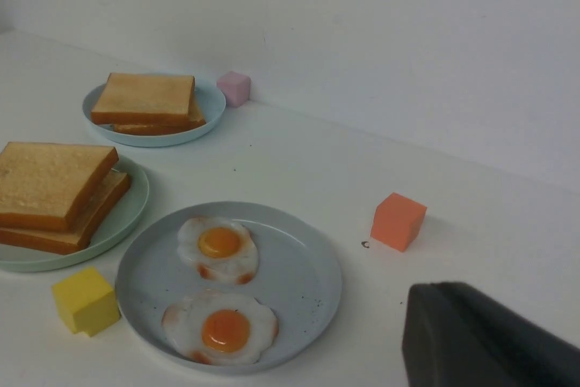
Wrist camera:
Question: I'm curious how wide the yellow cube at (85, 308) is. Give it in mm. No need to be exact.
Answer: The width of the yellow cube at (85, 308) is 49 mm.

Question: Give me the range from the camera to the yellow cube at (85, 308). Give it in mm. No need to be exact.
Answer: From the viewpoint of this photo, the yellow cube at (85, 308) is 358 mm away.

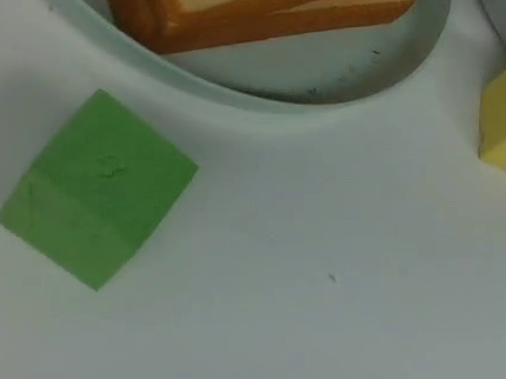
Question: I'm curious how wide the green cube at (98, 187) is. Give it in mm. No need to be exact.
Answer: The width of the green cube at (98, 187) is 36 mm.

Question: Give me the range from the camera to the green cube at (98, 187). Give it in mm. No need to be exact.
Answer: From the viewpoint of this photo, the green cube at (98, 187) is 284 mm away.

